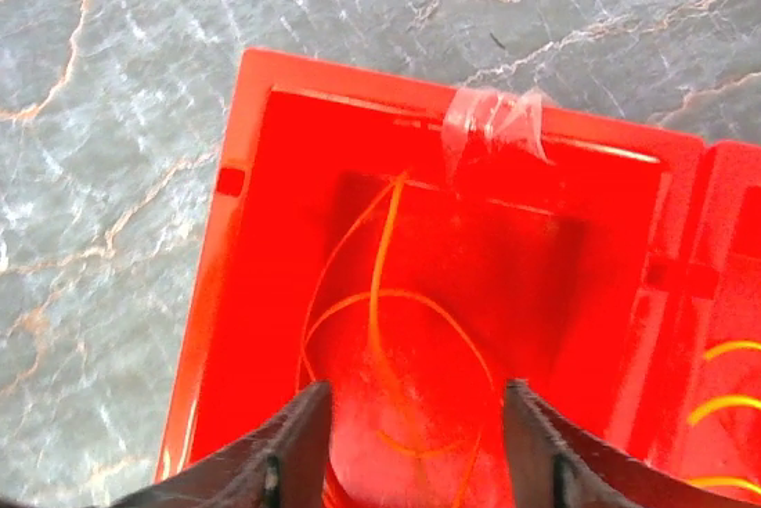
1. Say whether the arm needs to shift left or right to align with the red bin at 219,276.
left
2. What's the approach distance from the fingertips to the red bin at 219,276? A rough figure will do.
2 cm
